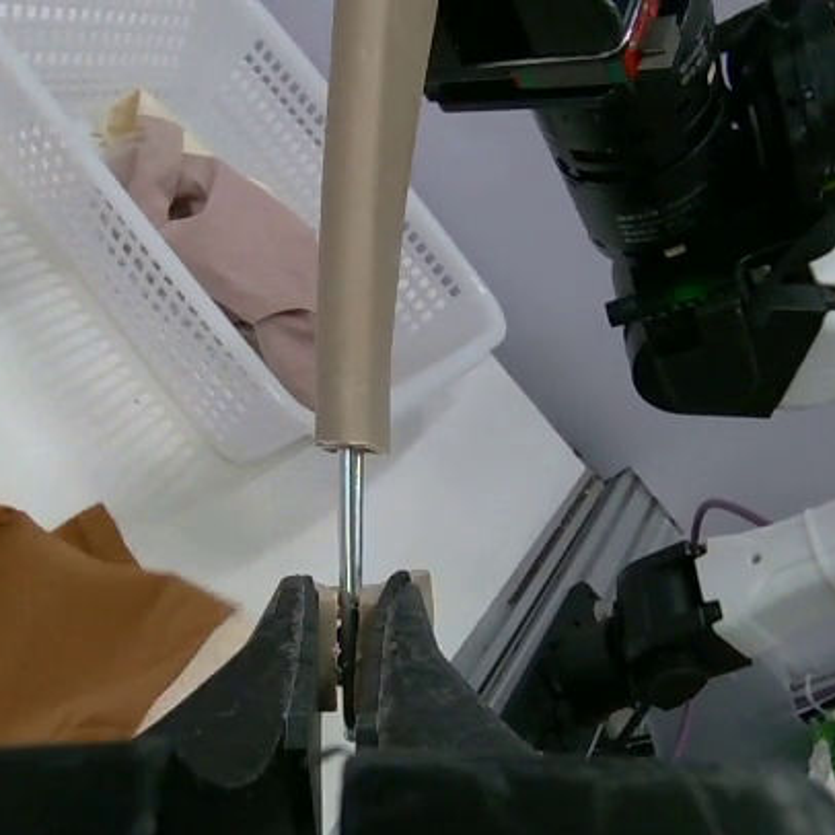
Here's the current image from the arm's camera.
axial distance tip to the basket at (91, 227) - 13 inches
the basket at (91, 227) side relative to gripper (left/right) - left
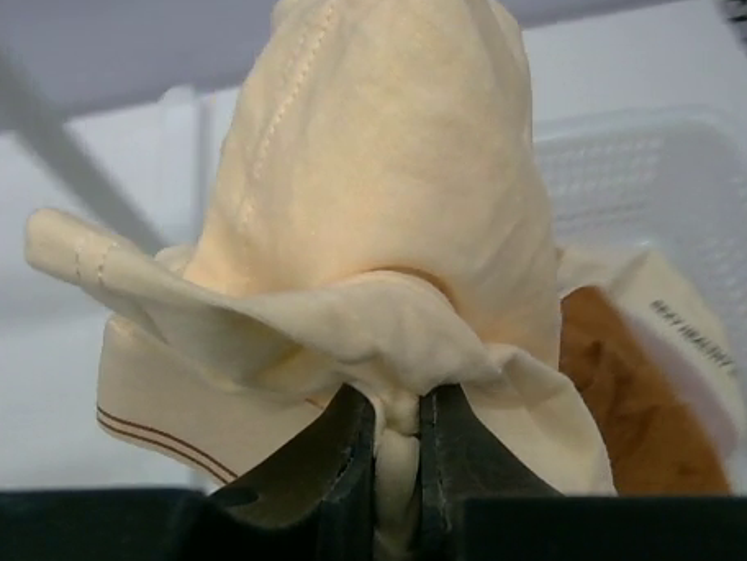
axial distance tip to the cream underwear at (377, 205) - 1 inch
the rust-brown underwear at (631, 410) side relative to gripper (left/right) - right
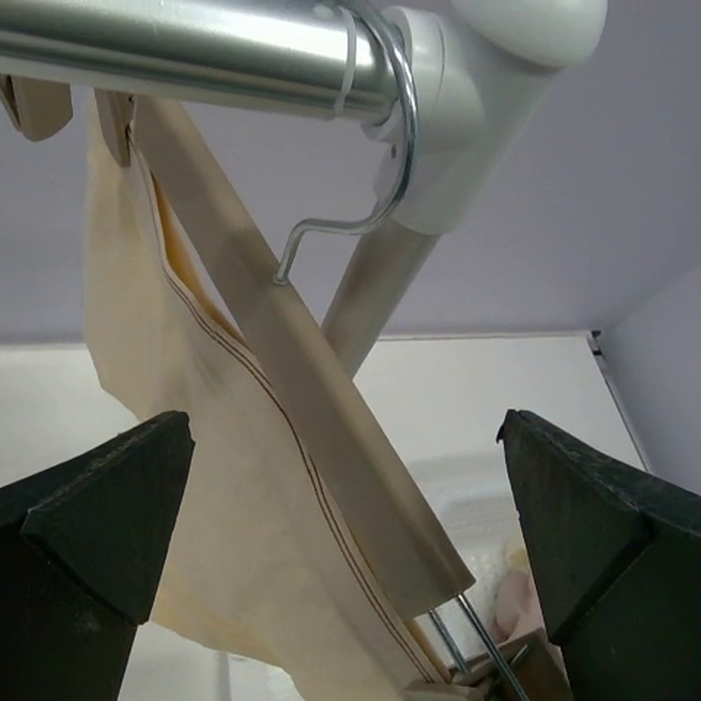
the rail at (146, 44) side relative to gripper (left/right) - left
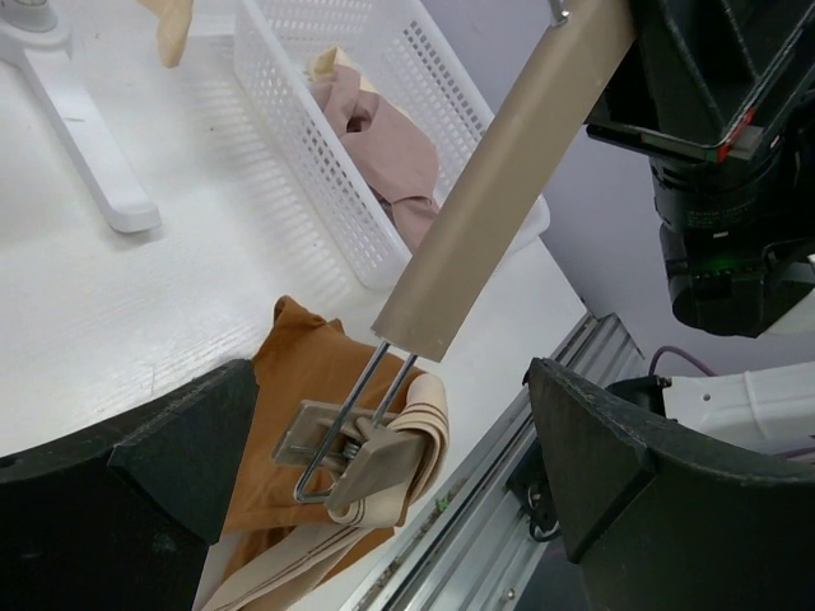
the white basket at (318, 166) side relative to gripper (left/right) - left
